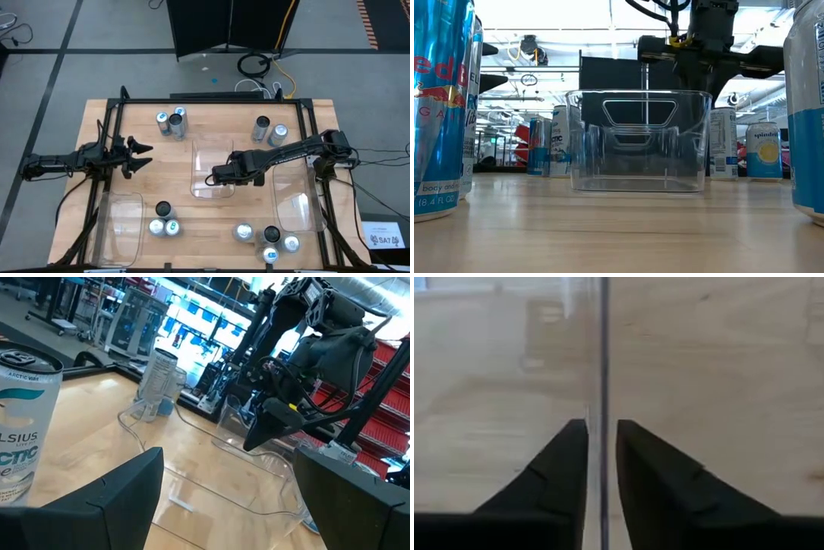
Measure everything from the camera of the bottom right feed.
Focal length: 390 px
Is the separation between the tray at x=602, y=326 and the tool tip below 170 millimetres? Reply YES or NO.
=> YES
